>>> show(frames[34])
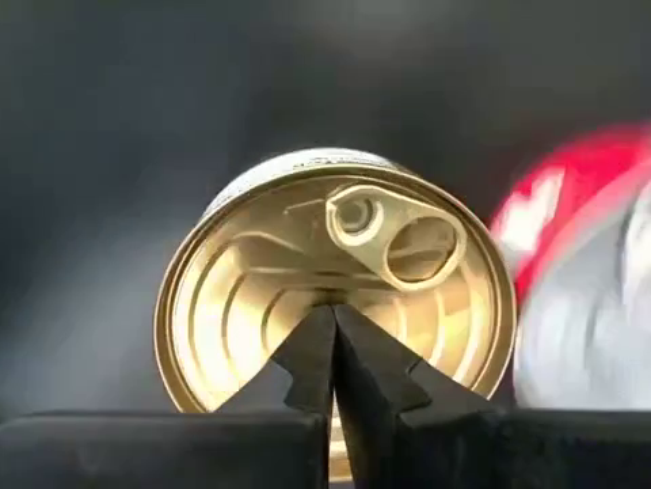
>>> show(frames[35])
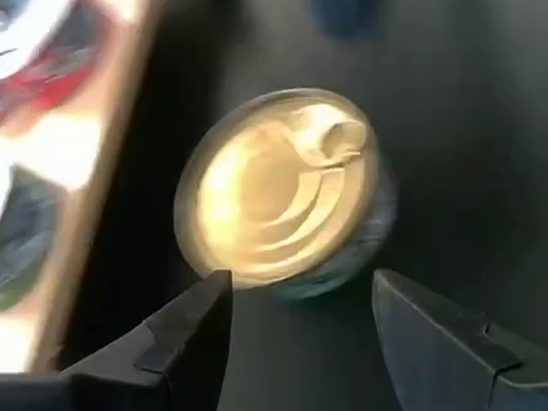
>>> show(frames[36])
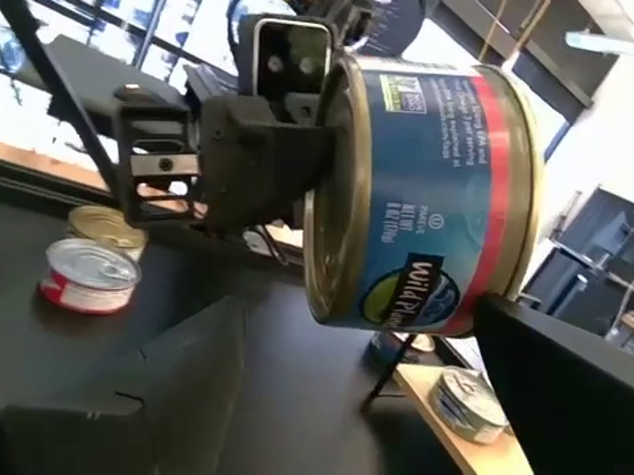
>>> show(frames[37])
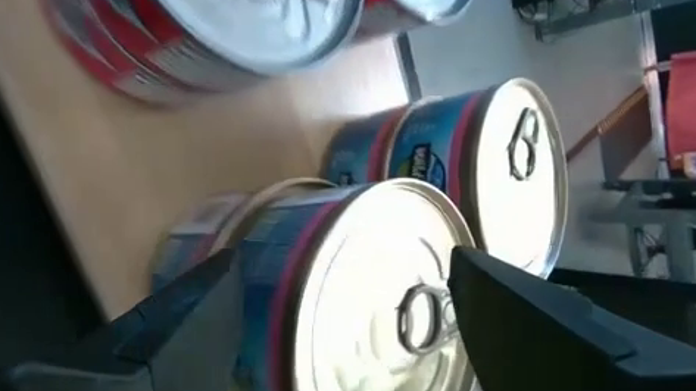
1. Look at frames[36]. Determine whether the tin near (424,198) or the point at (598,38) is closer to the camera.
That's the tin near (424,198).
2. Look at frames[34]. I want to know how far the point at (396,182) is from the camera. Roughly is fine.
Roughly 10 cm from the viewpoint.
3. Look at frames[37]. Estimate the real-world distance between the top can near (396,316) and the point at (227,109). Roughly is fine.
I get 11 cm.
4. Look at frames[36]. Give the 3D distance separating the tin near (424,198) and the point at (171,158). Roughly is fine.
Roughly 12 cm.
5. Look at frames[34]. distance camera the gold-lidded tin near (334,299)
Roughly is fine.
It's roughly 10 cm from the lens.
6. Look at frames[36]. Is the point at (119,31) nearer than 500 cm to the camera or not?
yep
